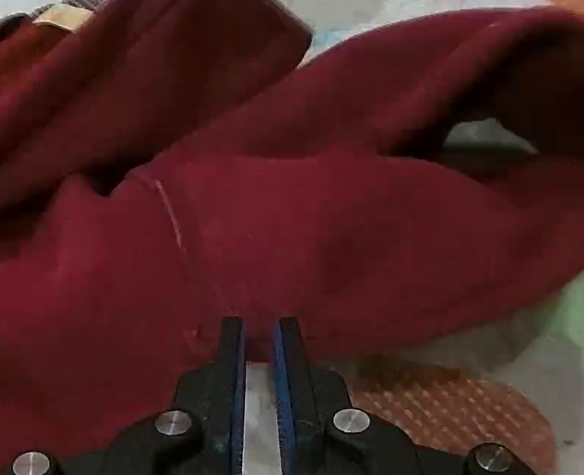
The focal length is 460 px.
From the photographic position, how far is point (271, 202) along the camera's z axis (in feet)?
0.497

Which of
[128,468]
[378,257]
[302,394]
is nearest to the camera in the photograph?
[128,468]

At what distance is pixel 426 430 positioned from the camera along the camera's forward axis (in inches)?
6.30

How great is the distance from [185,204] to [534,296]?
131 mm

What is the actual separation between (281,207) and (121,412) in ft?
0.320

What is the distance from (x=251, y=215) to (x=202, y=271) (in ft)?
0.081

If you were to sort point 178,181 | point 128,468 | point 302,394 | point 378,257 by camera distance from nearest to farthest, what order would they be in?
point 128,468, point 302,394, point 378,257, point 178,181

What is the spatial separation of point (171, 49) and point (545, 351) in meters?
0.202

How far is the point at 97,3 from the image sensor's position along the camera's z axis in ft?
0.939

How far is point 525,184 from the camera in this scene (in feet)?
0.551

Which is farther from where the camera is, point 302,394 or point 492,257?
point 492,257

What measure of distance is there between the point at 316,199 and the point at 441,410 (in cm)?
9.5

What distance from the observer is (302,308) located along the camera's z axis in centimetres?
14.3

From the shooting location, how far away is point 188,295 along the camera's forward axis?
5.91 inches

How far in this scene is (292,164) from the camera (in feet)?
0.524

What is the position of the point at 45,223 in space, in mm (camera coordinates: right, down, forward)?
(-106, -5, 178)

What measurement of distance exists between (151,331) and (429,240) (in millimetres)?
98

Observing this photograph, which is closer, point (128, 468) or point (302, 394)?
point (128, 468)

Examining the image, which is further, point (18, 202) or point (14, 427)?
point (18, 202)

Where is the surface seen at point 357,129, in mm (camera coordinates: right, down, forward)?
(25, -41, 170)

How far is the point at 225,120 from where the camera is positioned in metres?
0.181

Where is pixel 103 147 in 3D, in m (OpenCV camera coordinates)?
(-0.079, -0.038, 0.179)

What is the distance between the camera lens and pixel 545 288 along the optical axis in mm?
150
